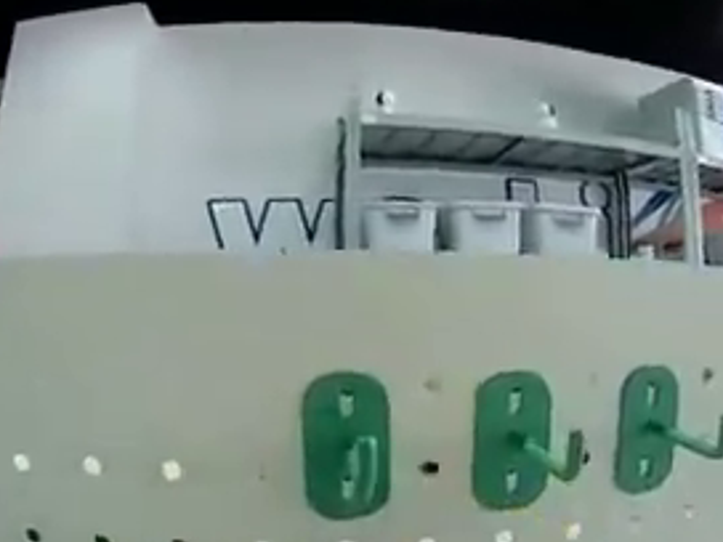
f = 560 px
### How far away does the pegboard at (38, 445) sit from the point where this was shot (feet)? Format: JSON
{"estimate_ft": 0.5}

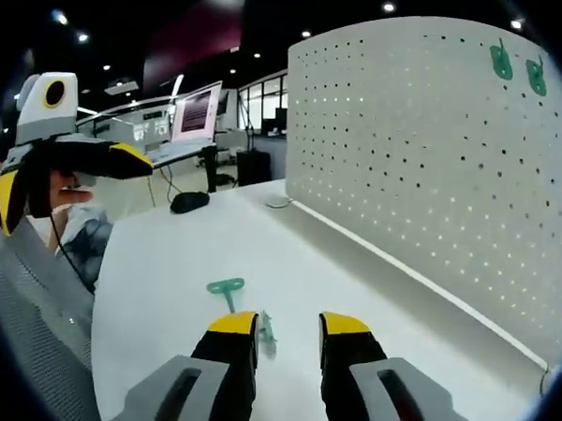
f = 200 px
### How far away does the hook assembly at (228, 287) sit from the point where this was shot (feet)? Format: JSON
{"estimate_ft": 0.7}

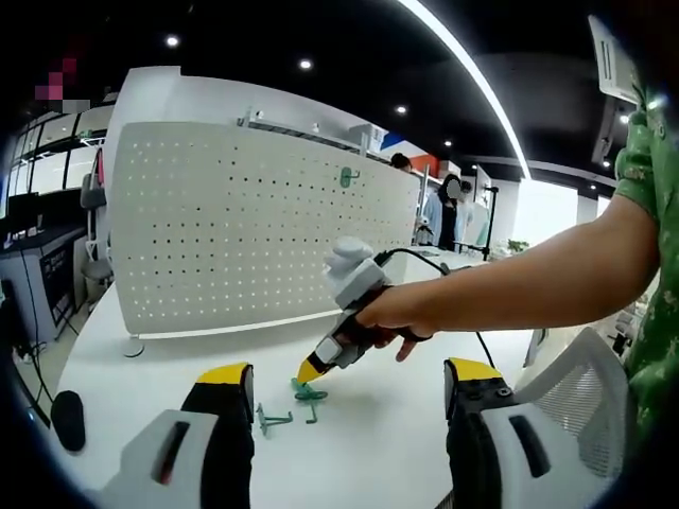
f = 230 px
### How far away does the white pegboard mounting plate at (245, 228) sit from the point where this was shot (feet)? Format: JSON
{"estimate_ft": 1.2}

